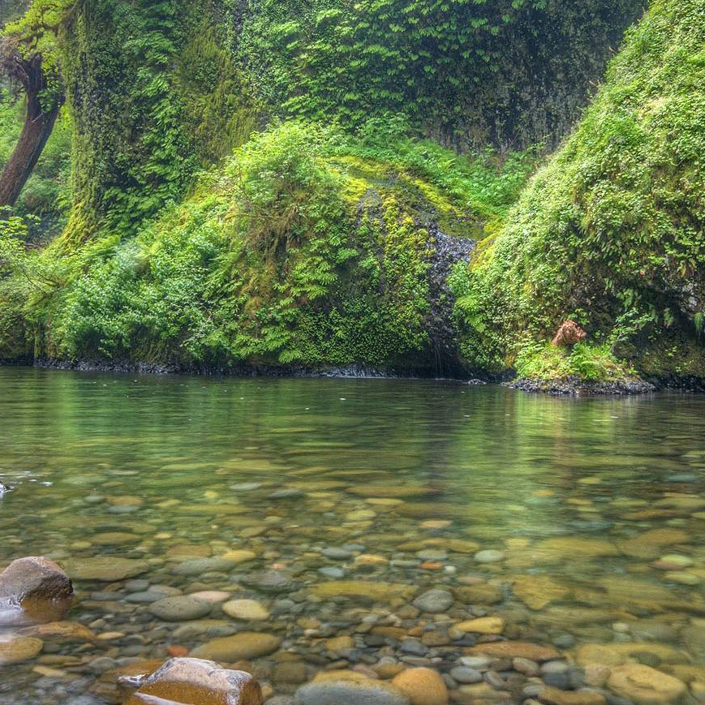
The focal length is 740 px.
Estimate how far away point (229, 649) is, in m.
1.820
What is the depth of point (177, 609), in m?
2.080
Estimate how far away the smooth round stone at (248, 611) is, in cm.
206.1
